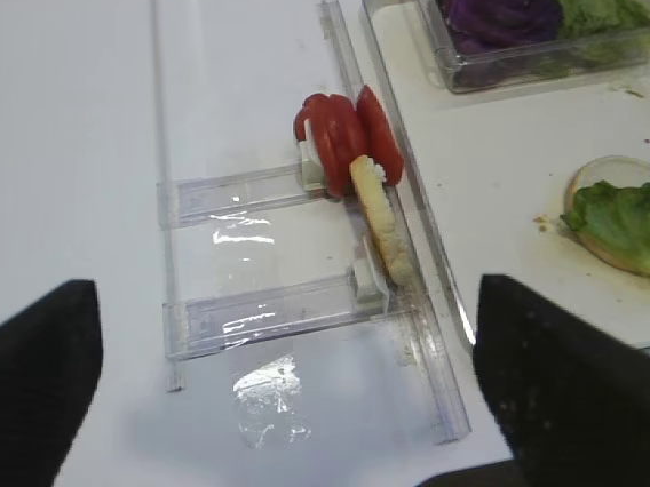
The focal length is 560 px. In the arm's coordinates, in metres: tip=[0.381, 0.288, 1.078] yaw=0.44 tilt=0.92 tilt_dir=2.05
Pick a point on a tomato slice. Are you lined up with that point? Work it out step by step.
Tomato slice: pixel (383, 150)
Spot straight below the gripper: (303, 453)
Gap right in the picture ≈ 0.061 m
Gap up in the picture ≈ 0.184 m
Picture right, in the arm's axes = (cos(yaw), sin(yaw)) = (cos(0.44), sin(0.44)) = (0.905, 0.426)
Picture up, in the arm's axes = (-sin(yaw), cos(yaw)) = (-0.426, 0.905)
Move = gap right * picture right + gap up * picture up = 0.061 * (0.905, 0.426) + 0.184 * (-0.426, 0.905) = (-0.023, 0.193) m
Goal = tip + move = (0.381, 0.288) + (-0.023, 0.193) = (0.358, 0.481) m
Distance to move = sqrt((-0.023)^2 + 0.193^2) = 0.194 m
Lined up (within 0.02 m)? 0.194 >= 0.02, so no
